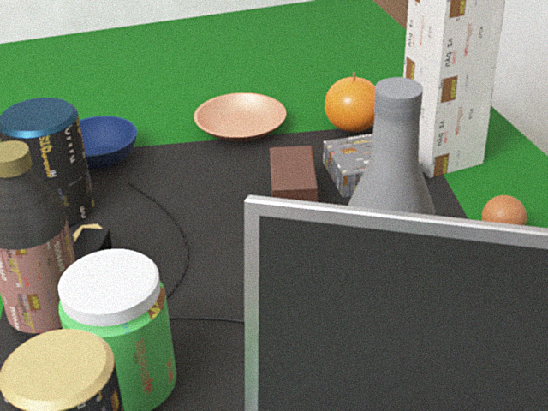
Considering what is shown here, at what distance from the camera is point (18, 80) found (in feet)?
3.53

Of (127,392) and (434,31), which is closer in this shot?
(127,392)

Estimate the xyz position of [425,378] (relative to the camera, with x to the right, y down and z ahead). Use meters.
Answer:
(0.092, 0.105, 0.499)

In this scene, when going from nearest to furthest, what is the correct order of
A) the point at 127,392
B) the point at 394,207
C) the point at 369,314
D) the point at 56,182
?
1. the point at 369,314
2. the point at 394,207
3. the point at 127,392
4. the point at 56,182

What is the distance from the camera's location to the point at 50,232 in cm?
61.6

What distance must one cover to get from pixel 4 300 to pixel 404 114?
350 millimetres

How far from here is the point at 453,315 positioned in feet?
1.57

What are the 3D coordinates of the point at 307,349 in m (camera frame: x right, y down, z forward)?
(0.021, 0.089, 0.511)

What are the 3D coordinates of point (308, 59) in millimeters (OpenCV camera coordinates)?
(46, -196, 1104)

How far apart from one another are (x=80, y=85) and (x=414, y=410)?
70.2cm

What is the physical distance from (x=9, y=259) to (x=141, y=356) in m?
0.13

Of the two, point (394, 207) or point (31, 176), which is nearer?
point (394, 207)

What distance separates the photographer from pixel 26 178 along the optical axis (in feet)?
1.98

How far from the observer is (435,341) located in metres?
0.49

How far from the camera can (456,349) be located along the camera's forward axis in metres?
0.49

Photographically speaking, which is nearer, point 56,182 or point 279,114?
point 56,182

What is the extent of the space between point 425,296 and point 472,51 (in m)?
0.39

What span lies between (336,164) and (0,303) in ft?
1.14

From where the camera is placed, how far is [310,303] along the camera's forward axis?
497 mm

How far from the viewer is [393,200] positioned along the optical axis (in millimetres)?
543

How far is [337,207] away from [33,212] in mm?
251

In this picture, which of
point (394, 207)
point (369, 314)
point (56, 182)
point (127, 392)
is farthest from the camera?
point (56, 182)

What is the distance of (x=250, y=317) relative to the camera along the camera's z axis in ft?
1.68
